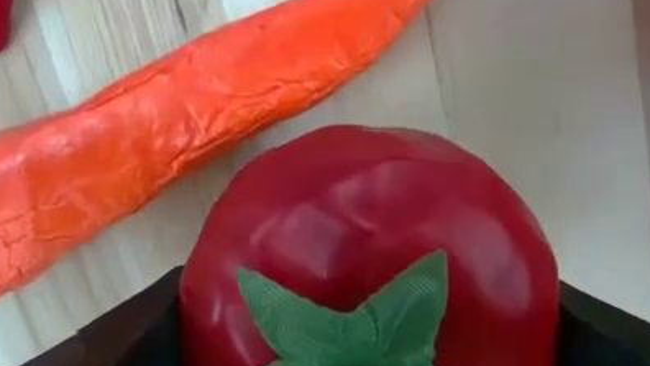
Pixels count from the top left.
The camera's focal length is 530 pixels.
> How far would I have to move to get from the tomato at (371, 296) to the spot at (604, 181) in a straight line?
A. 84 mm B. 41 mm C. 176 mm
A
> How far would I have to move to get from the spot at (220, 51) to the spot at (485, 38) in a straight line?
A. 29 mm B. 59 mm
B
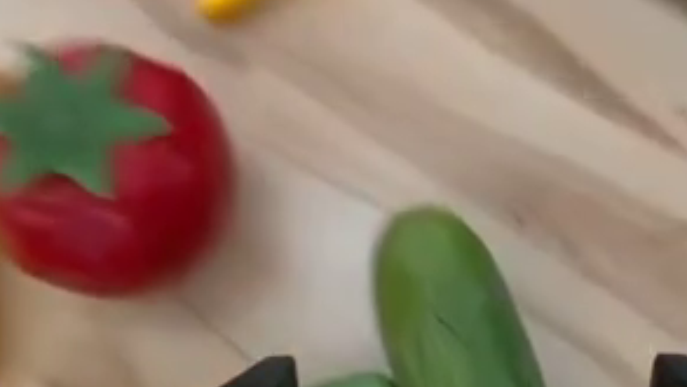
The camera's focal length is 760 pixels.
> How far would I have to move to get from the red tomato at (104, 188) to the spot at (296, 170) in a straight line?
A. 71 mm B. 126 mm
A
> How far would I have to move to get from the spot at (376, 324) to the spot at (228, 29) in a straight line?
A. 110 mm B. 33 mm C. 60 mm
A
